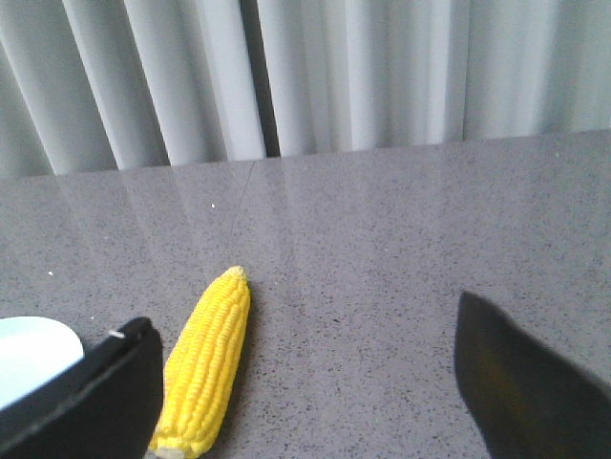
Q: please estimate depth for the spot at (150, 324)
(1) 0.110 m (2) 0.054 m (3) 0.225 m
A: (1) 0.110 m
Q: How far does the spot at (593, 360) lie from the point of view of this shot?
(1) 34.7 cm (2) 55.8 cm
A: (1) 34.7 cm
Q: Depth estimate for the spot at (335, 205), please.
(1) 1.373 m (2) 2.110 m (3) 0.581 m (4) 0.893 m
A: (3) 0.581 m
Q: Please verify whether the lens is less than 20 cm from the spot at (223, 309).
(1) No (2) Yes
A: (1) No
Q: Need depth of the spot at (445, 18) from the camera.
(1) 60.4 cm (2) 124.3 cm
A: (1) 60.4 cm
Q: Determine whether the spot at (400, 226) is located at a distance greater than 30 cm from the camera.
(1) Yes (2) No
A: (1) Yes
